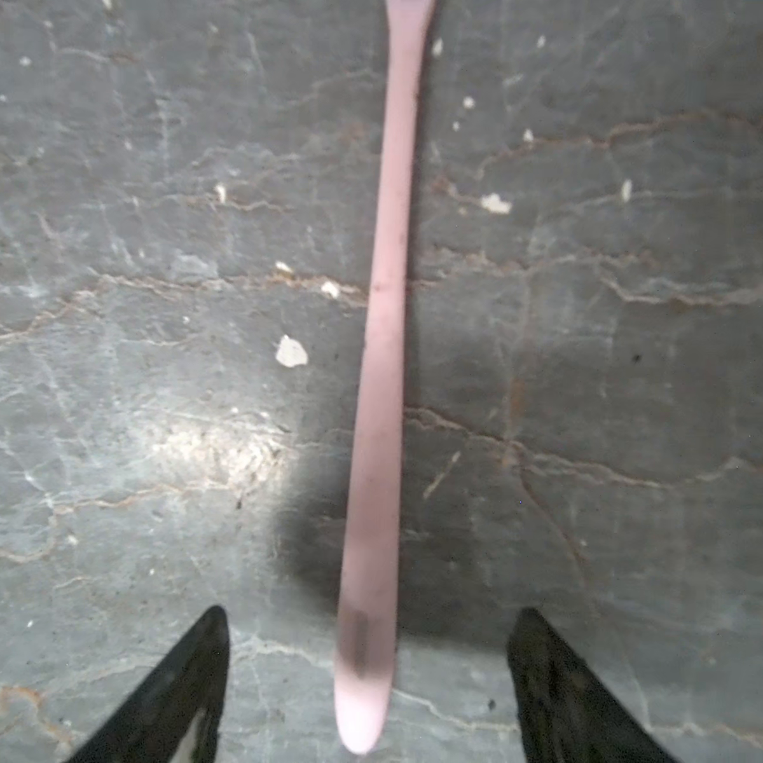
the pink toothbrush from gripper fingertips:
1.9 cm
